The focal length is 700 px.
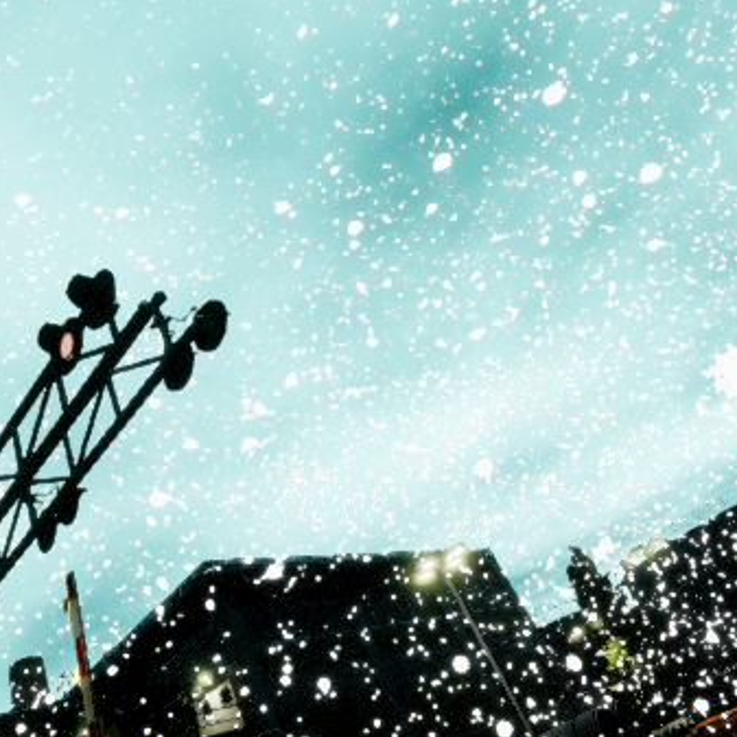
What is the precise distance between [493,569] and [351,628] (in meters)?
16.2

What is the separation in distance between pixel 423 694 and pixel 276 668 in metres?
9.28

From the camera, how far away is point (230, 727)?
1166 inches

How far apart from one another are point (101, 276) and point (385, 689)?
32.0 meters

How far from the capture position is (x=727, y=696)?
5896 cm

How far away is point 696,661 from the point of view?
200 ft

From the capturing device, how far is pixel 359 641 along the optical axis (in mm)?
35824

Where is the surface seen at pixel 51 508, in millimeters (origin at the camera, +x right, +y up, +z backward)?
(-4757, -2085, -9843)

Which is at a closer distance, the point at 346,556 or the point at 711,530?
the point at 346,556

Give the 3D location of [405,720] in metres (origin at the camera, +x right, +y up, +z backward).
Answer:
(1.35, -16.65, -34.33)

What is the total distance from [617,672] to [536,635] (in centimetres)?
1885

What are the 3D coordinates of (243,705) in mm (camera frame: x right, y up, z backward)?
(-5462, -14007, -29119)

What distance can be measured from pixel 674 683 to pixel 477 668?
2792cm

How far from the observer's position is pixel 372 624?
3775cm

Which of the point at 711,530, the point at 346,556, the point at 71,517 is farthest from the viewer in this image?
the point at 711,530

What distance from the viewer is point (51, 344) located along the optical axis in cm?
795

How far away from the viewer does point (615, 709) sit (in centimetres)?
3561

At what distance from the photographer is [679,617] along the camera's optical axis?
61.3 m

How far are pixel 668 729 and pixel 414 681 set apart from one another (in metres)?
13.1

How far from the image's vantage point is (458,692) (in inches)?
1526

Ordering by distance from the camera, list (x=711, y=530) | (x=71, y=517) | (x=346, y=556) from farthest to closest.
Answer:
(x=711, y=530) > (x=346, y=556) > (x=71, y=517)
